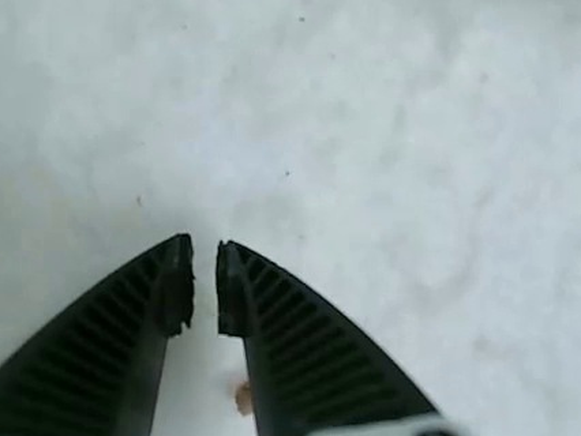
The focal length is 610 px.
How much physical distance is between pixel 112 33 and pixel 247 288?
0.211 ft

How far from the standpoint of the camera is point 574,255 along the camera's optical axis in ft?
0.46

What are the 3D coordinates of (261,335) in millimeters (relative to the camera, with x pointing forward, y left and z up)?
(102, 5, -19)

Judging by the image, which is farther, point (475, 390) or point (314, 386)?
point (475, 390)

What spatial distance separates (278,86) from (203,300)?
5.0 centimetres

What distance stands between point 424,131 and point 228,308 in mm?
59

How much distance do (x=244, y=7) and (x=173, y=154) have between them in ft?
0.12

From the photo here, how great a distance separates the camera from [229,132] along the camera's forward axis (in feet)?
0.44

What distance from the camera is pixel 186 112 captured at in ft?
0.43

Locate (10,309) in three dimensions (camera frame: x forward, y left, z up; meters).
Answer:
(0.128, 0.059, -0.019)

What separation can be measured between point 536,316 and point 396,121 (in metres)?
0.05

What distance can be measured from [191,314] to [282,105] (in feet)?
0.16

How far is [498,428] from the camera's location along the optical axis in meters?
0.14

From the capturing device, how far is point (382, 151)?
137 millimetres

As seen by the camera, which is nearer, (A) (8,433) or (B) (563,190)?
(A) (8,433)

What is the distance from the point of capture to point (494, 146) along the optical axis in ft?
0.46

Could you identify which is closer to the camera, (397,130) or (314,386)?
(314,386)

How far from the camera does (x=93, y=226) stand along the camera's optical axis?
0.427ft

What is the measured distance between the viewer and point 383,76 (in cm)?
13.7

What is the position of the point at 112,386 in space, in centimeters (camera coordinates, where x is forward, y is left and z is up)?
(9.1, 2.6, -2.5)

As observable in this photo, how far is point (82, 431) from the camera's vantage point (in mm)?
83
